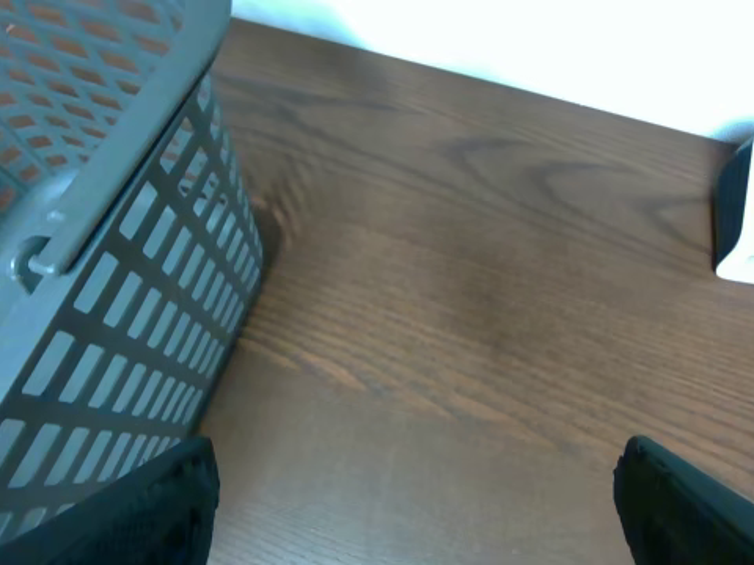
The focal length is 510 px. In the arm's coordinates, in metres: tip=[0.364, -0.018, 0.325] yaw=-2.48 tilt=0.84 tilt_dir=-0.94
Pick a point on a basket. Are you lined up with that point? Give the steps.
Basket: pixel (85, 245)
Spot straight below the gripper: (395, 483)
Offset right in the image ≈ -0.112 m
Offset up in the image ≈ 0.072 m
Image right, in the arm's axes = (cos(yaw), sin(yaw)) = (cos(-2.48), sin(-2.48)) = (-0.789, -0.614)
Image up, in the arm's axes = (-sin(yaw), cos(yaw)) = (0.614, -0.789)
Move = offset right × image right + offset up × image up = -0.112 × (-0.789, -0.614) + 0.072 × (0.614, -0.789) = (0.133, 0.012) m
Goal = tip + move = (0.364, -0.018) + (0.133, 0.012) = (0.497, -0.006) m
Distance to move = √(0.133² + 0.012²) = 0.134 m
Lined up (within 0.02 m)? 0.134 ≥ 0.02, so no
